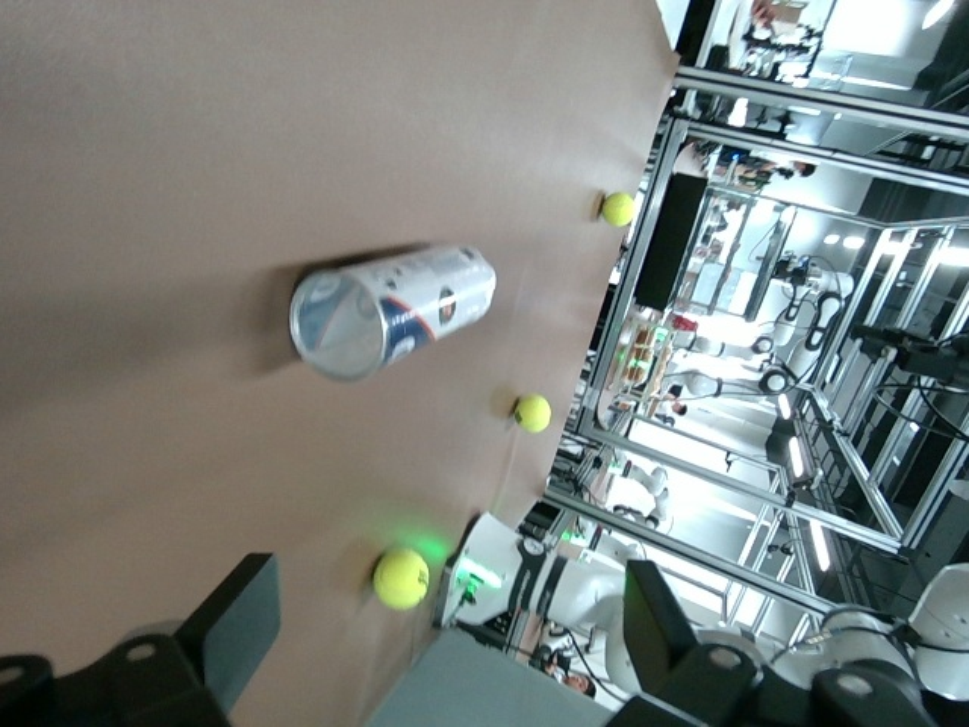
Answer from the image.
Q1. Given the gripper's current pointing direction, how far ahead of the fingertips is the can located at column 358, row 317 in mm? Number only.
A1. 235

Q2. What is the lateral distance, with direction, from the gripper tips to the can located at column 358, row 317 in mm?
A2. left by 78

